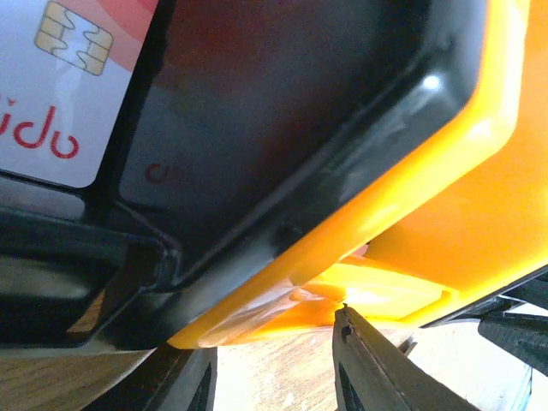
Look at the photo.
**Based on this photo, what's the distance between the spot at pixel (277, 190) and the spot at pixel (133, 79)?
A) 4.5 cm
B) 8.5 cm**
A) 4.5 cm

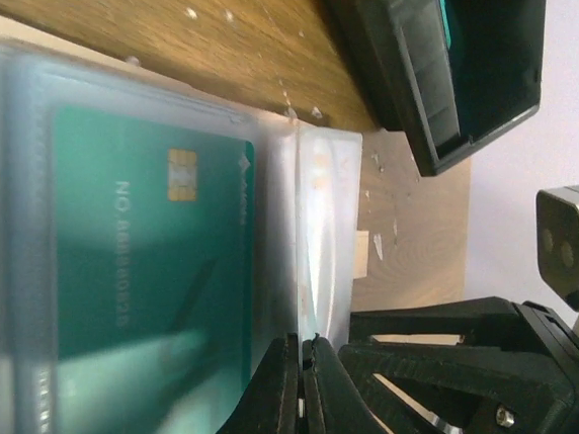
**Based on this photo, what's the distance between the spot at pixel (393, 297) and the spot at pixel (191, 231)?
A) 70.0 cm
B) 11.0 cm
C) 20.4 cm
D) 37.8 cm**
C) 20.4 cm

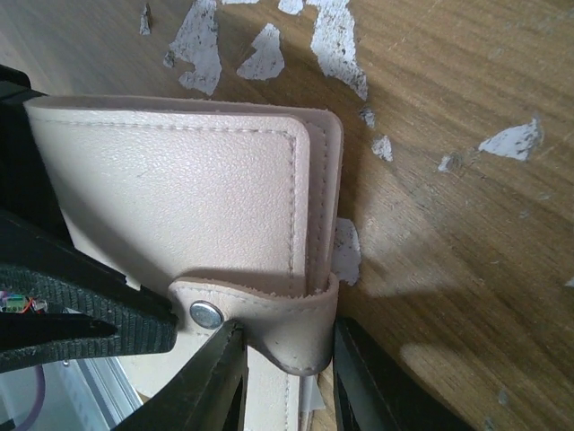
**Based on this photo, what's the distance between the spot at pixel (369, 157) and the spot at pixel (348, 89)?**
1.7 cm

